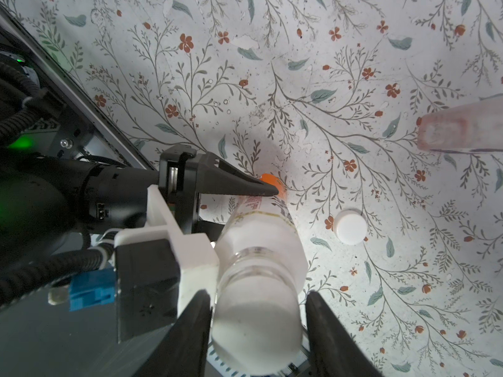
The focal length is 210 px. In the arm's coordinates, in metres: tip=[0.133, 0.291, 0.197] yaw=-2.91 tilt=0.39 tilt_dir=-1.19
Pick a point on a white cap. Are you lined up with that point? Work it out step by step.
White cap: pixel (349, 223)
Going straight down, the gripper lands at: (258, 304)
Offset right in the image ≈ 0.103 m
Offset up in the image ≈ -0.007 m (measured parallel to the ground, though from here the point appears above the landing spot)
Image right, in the arm's axes = (cos(yaw), sin(yaw)) = (cos(-2.91), sin(-2.91)) = (-0.973, -0.230)
Image up, in the arm's axes = (-sin(yaw), cos(yaw)) = (0.230, -0.973)
Move = offset right · image right + offset up · image up = 0.103 · (-0.973, -0.230) + (-0.007) · (0.230, -0.973) = (-0.102, -0.017) m
Target = tip + move = (0.133, 0.291) + (-0.102, -0.017) = (0.031, 0.274) m
Distance to move = √((-0.102)² + (-0.017)²) = 0.103 m
Lined up (within 0.02 m)? 0.103 ≥ 0.02, so no
